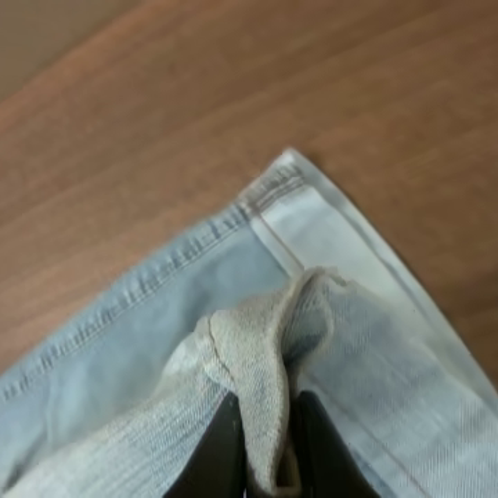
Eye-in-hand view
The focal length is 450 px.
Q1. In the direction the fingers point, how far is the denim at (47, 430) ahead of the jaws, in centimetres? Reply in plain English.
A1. Approx. 10.4 cm.

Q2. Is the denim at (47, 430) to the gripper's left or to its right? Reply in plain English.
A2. Left, as far as I can tell.

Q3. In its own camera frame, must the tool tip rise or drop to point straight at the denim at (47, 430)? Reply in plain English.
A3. Down.

